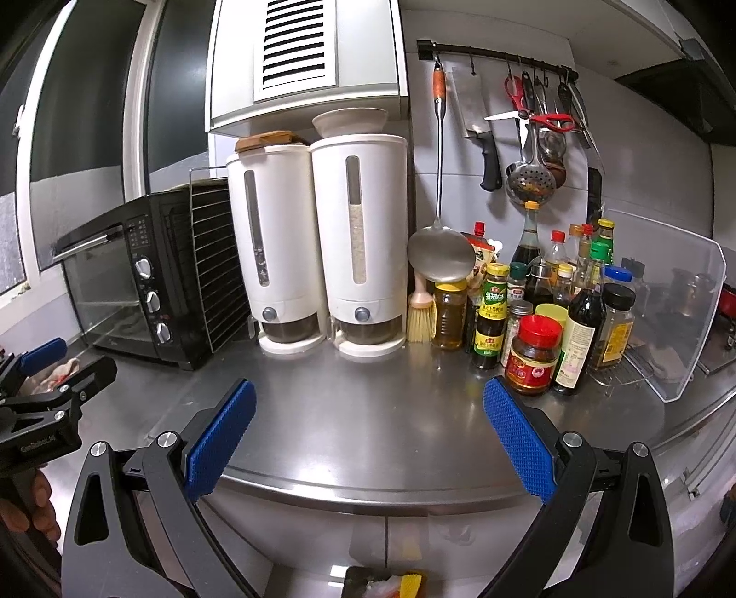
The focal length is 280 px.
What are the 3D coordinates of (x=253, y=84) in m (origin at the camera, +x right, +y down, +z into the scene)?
(-0.237, -0.454, 0.424)

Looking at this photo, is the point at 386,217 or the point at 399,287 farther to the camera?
the point at 399,287

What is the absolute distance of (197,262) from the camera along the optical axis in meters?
0.46

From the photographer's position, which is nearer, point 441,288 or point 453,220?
point 441,288

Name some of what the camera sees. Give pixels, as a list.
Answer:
- clear splash guard (676, 304)
- bin (384, 584)
- wall rail (506, 55)

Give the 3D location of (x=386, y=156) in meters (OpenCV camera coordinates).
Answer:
(0.029, -0.223, 0.391)

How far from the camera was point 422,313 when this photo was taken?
54.0 centimetres

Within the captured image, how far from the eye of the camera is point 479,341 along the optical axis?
0.46 m

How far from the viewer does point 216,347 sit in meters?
0.56

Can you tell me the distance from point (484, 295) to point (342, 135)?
1.138 feet

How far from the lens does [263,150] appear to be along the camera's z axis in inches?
15.19

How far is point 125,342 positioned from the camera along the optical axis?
488mm

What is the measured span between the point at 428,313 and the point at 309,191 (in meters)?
0.32

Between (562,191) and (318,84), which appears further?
(562,191)

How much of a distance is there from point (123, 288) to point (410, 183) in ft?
2.16

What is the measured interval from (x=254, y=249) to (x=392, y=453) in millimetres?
387

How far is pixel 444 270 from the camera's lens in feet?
1.52

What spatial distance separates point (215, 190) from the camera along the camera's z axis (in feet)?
1.64
